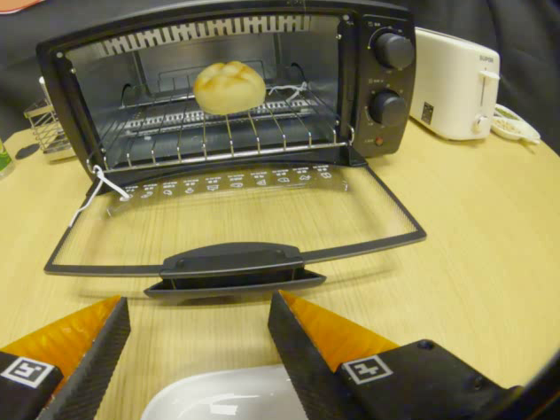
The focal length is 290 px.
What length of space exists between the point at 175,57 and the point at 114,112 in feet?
0.512

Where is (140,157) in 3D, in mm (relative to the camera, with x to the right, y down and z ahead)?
(-137, -61, 260)

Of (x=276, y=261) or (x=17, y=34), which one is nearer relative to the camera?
(x=276, y=261)

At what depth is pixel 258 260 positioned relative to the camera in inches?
6.25

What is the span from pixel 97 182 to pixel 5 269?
0.142 metres

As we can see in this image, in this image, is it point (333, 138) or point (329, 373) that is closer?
point (329, 373)

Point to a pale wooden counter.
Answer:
[492,255]

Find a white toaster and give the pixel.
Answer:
[454, 94]

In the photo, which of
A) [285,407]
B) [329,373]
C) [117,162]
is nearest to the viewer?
[329,373]

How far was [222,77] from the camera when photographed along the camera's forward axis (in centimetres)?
22.4

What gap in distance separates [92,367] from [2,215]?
0.322 metres

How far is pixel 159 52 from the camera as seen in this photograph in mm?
327

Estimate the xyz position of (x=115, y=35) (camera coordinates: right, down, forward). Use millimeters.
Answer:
(-109, -149, 150)

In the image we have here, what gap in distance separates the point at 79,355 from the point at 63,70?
233 mm

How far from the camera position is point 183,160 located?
0.247 m

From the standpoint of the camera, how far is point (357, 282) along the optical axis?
0.198m

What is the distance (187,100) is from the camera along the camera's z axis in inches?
13.63

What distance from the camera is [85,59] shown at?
182 mm

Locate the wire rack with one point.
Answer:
[219, 131]

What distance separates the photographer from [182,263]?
6.10 inches

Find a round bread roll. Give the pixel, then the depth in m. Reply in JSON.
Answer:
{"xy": [228, 87], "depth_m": 0.225}
